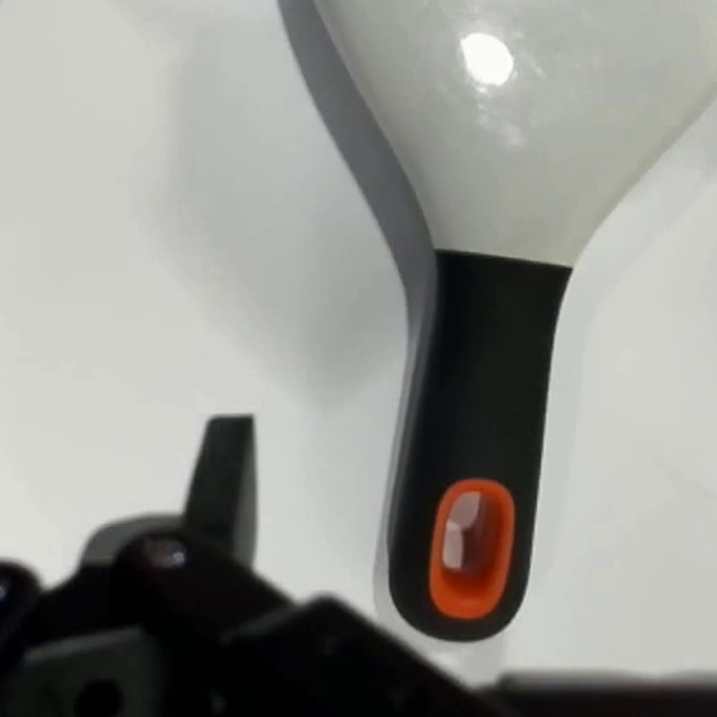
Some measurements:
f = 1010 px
<question>narrower than 0.07 m, the black handle located at <471, 444>?
1. Yes
2. No</question>
<answer>1. Yes</answer>
<question>For this image, determine the depth of the black handle located at <471, 444>.
1. 0.086 m
2. 0.049 m
3. 0.265 m
4. 0.151 m</question>
<answer>3. 0.265 m</answer>
<question>Sanity check: how long is the black handle located at <471, 444> really?
1. 0.151 m
2. 0.103 m
3. 0.048 m
4. 0.070 m</question>
<answer>2. 0.103 m</answer>
